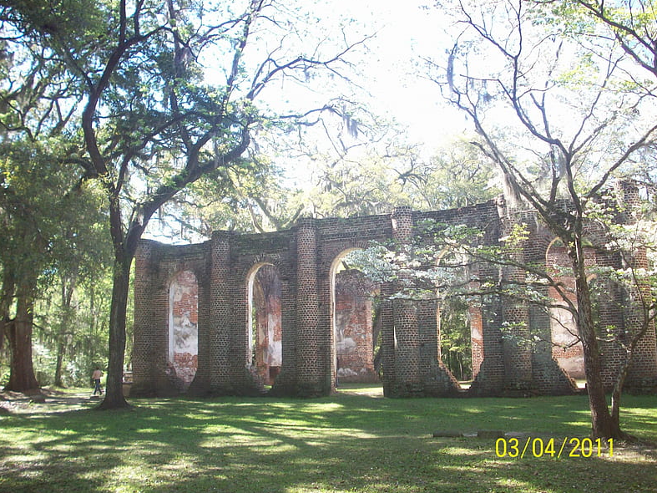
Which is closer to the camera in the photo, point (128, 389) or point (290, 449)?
point (290, 449)

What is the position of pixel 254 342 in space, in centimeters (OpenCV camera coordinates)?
(-360, 463, 2929)

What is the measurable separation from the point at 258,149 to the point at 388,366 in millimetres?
7625

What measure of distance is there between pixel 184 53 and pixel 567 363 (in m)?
18.6

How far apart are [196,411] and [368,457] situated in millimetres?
8694

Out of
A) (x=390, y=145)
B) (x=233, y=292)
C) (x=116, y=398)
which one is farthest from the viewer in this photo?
(x=390, y=145)

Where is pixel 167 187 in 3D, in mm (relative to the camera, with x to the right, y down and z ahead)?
(-4523, -1653, 16964)

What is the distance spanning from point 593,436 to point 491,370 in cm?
886

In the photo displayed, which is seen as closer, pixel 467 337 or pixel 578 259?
pixel 578 259

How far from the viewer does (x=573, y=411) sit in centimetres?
1302

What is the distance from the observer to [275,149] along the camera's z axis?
1884 centimetres

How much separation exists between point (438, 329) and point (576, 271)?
9.71 m

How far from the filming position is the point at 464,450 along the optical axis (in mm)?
8572

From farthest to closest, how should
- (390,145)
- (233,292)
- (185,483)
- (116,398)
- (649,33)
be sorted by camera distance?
1. (390,145)
2. (233,292)
3. (116,398)
4. (649,33)
5. (185,483)

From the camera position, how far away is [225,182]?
18.4m

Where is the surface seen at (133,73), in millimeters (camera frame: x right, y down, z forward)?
(-5375, -4764, 16693)

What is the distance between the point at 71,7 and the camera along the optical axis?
1266cm

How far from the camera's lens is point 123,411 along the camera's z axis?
15796 mm

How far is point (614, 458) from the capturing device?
24.7 ft

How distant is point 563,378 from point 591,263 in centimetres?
459

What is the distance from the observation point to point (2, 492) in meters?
6.96

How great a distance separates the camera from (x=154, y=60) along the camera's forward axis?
16.8 m

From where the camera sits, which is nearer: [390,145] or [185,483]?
[185,483]
